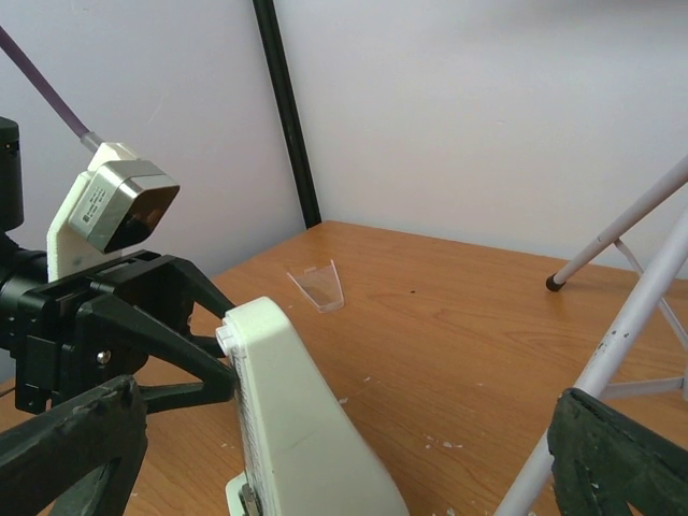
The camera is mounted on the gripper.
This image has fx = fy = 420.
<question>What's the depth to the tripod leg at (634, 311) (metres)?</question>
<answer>0.218</answer>
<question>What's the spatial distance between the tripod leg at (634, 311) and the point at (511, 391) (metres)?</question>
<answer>0.203</answer>
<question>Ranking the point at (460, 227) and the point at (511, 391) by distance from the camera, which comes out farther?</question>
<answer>point at (460, 227)</answer>
